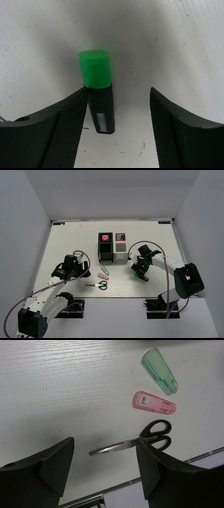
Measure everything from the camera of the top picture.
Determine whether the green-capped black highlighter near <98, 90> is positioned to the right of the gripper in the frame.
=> no
